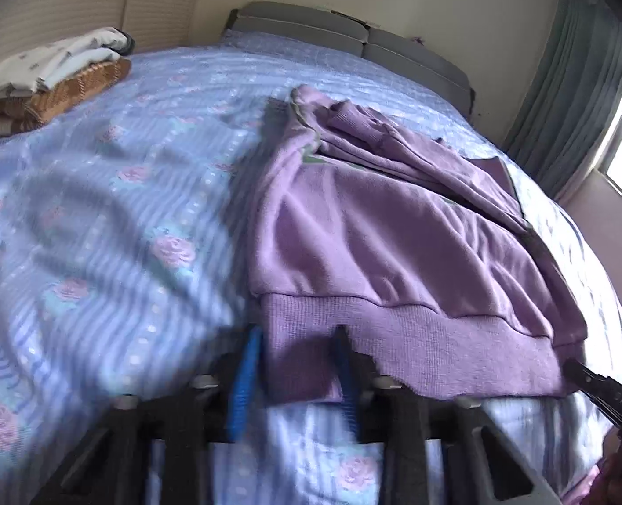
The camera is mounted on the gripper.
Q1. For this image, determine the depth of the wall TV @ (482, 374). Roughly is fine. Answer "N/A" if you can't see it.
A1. N/A

